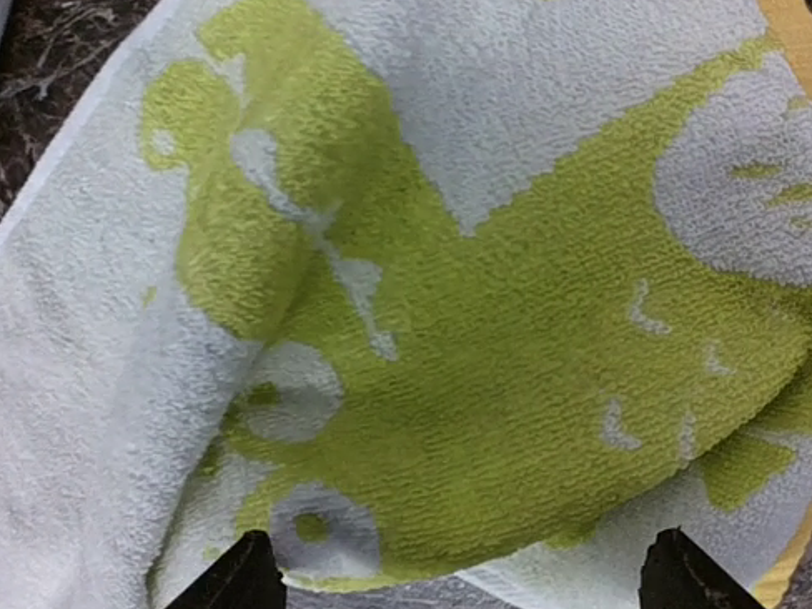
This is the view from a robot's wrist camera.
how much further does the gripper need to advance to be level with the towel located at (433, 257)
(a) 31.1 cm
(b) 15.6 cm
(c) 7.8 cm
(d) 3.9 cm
d
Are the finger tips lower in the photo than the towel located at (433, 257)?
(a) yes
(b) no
a
